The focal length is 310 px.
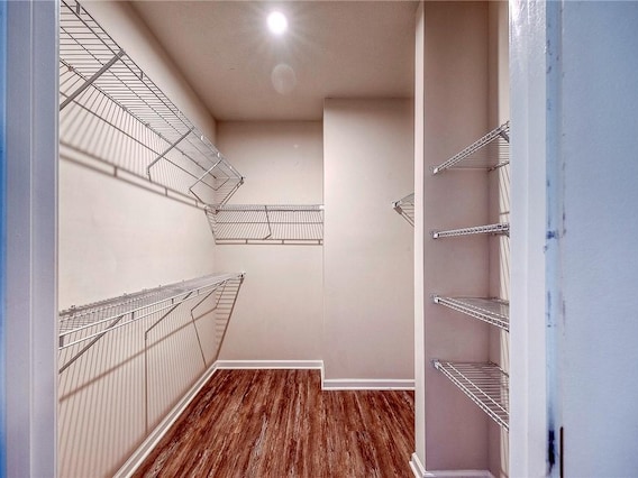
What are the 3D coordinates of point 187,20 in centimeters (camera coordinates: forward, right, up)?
(159, -69, 114)

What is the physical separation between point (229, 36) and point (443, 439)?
2.33m

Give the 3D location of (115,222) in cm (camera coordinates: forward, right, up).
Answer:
(135, -91, 7)

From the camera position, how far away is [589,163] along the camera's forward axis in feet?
1.21

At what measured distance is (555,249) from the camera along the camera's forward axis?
380 millimetres

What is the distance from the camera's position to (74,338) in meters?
1.12

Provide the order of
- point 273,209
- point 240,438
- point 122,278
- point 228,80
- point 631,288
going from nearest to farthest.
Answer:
point 631,288, point 122,278, point 240,438, point 228,80, point 273,209

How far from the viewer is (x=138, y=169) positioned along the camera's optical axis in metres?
1.56

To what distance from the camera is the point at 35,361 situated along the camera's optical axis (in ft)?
1.34

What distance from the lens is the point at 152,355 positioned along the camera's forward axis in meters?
1.68

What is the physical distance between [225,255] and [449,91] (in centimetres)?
218

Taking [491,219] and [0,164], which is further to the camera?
[491,219]

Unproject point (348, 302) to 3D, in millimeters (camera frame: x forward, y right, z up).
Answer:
(2409, 228, -493)

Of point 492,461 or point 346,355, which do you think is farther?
point 346,355

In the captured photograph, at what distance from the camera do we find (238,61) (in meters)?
1.94

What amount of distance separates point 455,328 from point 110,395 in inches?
61.3

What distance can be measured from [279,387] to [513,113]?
246 centimetres

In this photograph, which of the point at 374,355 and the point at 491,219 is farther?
the point at 374,355

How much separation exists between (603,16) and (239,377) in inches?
112

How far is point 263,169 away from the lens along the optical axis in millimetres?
2858

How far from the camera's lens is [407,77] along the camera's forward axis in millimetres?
2173

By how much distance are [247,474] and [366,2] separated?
93.6 inches

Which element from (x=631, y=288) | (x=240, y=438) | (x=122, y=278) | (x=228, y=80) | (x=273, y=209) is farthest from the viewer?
(x=273, y=209)
